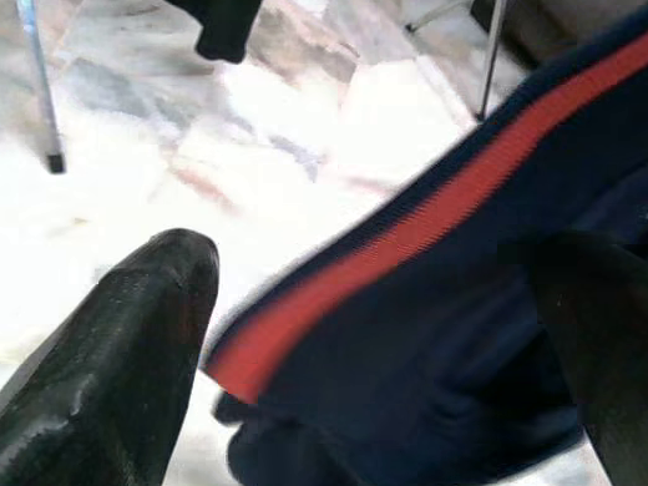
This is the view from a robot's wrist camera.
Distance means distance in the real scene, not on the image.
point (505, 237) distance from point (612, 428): 3.5 cm
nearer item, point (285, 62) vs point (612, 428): Point (612, 428)
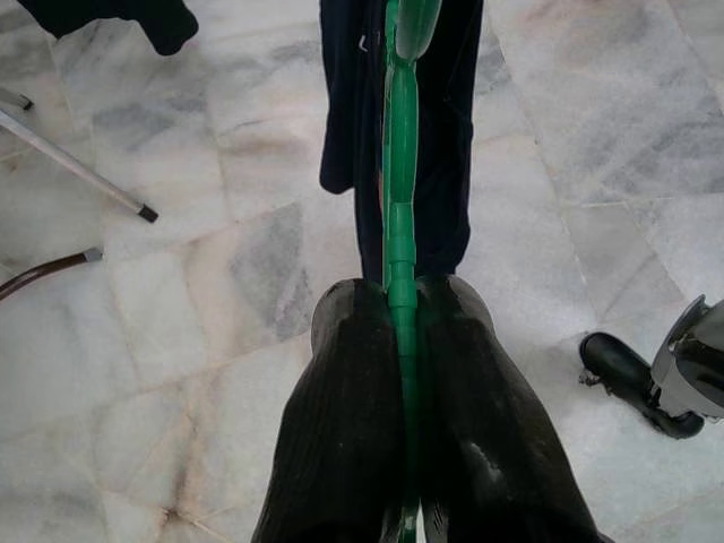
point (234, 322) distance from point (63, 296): 35.7 cm
